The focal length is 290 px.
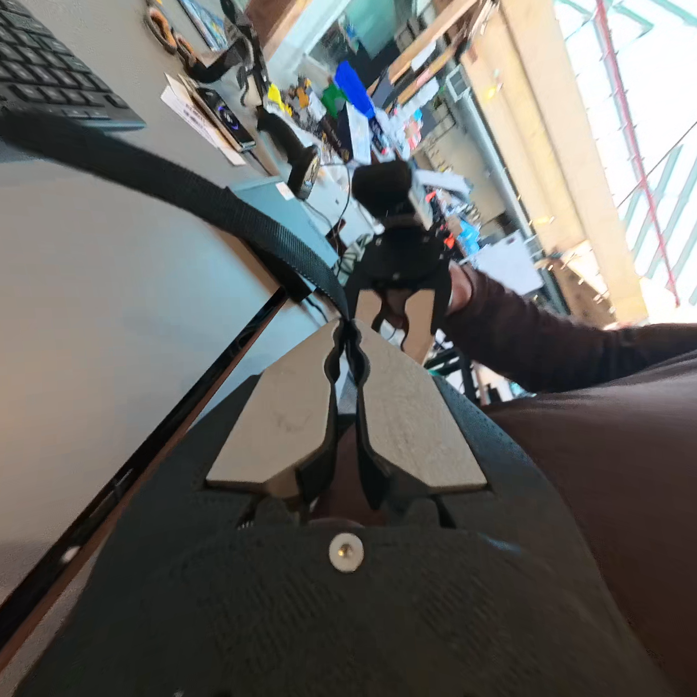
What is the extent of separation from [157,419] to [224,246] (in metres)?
0.247

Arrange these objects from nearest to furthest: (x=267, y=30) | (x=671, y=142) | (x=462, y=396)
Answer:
(x=462, y=396) → (x=267, y=30) → (x=671, y=142)

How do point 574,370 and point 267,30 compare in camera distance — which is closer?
point 574,370

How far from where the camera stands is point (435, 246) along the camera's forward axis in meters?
0.260

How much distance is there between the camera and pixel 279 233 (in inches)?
4.01

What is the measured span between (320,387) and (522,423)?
0.779 ft

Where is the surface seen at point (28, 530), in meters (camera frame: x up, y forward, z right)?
(-0.103, 0.167, -0.182)

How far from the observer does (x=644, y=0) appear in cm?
454.2

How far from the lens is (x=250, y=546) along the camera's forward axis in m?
0.051

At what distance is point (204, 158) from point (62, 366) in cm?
37.7

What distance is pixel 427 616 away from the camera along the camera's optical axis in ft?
0.141

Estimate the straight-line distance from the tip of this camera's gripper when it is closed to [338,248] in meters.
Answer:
0.614

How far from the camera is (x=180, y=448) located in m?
0.072

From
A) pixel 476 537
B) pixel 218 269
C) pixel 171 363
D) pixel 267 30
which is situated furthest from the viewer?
pixel 267 30

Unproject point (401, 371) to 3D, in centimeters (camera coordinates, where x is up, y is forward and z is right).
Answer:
(-0.8, 9.7, 1.8)

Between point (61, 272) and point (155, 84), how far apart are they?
376mm

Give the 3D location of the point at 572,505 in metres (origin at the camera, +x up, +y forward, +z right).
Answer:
(-0.101, 0.189, 0.145)

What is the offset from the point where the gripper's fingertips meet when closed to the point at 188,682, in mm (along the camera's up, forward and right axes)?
(-58, -115, -20)

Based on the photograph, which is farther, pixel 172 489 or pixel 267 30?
pixel 267 30

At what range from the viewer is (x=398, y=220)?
9.98 inches

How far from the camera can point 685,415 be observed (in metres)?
0.205

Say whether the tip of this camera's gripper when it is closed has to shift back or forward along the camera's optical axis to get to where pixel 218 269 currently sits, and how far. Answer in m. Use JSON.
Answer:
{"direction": "forward", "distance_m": 0.214}

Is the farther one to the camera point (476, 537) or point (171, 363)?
point (171, 363)

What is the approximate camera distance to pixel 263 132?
25.44 inches

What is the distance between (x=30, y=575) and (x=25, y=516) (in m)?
0.031

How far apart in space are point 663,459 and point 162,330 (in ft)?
1.305

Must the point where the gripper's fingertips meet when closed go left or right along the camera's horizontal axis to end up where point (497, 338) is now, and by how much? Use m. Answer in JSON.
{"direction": "right", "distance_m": 0.188}
